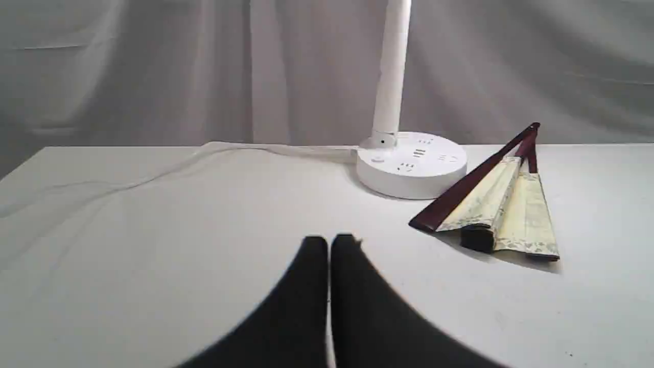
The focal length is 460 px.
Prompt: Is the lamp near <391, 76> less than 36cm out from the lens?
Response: No.

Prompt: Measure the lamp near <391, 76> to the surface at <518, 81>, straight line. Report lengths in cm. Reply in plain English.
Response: About 105cm.

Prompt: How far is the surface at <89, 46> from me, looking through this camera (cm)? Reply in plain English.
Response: It's about 141cm away.

